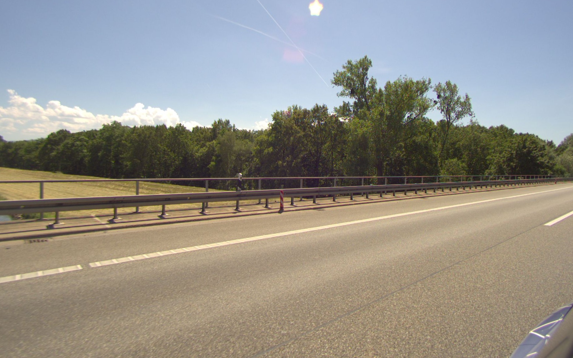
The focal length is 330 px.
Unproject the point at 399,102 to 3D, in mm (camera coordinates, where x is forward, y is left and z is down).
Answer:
(72102, -24874, -16150)

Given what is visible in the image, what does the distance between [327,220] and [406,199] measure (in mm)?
8631

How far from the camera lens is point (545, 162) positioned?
65278mm

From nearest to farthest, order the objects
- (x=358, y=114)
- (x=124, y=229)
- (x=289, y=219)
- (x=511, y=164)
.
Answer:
(x=124, y=229)
(x=289, y=219)
(x=511, y=164)
(x=358, y=114)

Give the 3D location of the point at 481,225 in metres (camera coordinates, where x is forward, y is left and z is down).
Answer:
(9.13, -5.33, 1.23)

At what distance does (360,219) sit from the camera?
9.98m

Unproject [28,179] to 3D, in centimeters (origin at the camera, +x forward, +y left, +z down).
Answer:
(812, 654, 0)

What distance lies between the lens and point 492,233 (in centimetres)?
793

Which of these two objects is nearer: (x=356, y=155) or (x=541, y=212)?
(x=541, y=212)

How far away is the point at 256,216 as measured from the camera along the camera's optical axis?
10.5m

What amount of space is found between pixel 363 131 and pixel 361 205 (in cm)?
5189

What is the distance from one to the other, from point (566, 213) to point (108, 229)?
14524 millimetres

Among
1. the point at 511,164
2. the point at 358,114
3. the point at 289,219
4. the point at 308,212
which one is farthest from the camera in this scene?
the point at 358,114

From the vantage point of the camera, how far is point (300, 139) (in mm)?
75896

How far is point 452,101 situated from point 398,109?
21.5 m

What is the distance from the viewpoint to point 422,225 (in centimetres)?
894

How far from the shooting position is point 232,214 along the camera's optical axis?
10.3 m

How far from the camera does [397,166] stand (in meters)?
73.6

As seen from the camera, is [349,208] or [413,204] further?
[413,204]

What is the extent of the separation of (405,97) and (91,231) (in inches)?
2633

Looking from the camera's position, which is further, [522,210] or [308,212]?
[522,210]

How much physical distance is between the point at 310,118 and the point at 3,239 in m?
75.7

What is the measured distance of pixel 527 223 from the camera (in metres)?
9.45
